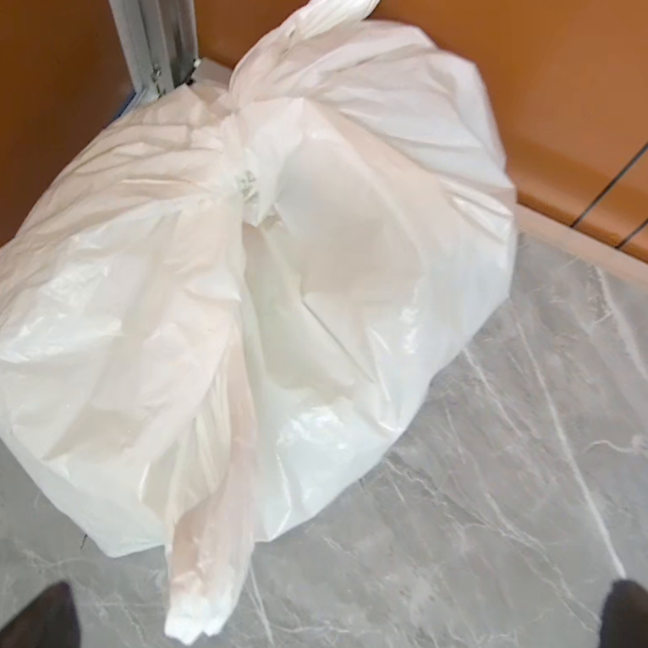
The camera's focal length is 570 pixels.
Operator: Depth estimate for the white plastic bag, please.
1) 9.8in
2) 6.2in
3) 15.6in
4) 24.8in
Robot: 1)
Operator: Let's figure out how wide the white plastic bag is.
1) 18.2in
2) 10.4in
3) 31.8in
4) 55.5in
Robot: 2)
